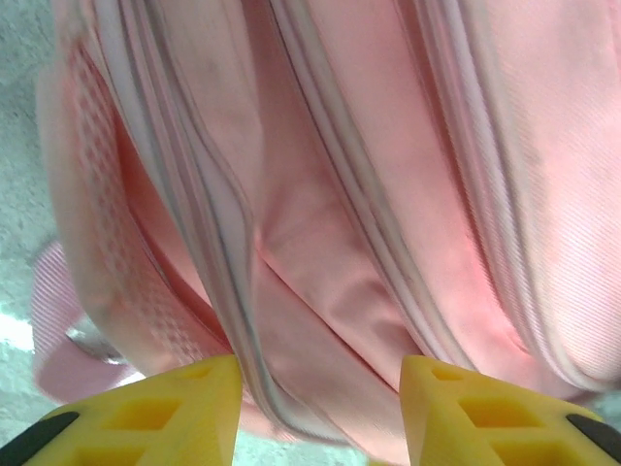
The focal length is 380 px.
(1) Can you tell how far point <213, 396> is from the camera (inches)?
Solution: 2.9 in.
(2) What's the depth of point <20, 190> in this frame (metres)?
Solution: 0.126 m.
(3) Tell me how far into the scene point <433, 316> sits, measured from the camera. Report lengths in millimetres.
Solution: 125 mm.
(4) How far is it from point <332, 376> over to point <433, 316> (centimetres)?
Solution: 3.8 cm.
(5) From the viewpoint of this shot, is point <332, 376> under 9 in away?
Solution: Yes.
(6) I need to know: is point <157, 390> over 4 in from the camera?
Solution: No.
